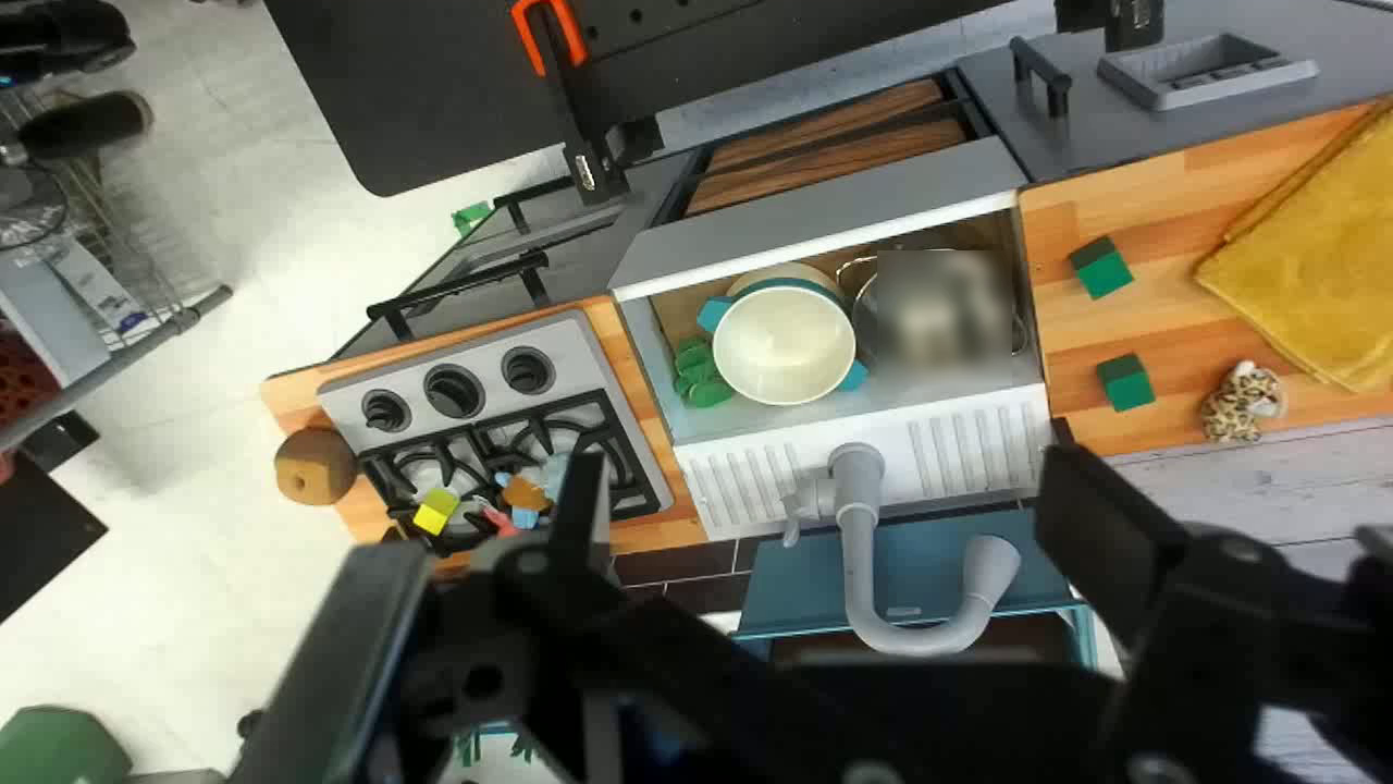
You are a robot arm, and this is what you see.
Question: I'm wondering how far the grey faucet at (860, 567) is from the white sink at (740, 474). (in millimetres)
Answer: about 162 mm

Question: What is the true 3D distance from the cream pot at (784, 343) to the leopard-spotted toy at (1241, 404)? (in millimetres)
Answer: about 364 mm

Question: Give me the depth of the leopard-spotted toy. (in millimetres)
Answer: about 606 mm

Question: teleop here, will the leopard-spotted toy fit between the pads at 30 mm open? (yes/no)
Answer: no

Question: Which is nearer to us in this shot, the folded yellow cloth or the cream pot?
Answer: the folded yellow cloth

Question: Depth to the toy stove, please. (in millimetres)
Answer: about 719 mm

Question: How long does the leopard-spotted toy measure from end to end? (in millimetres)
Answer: about 68 mm

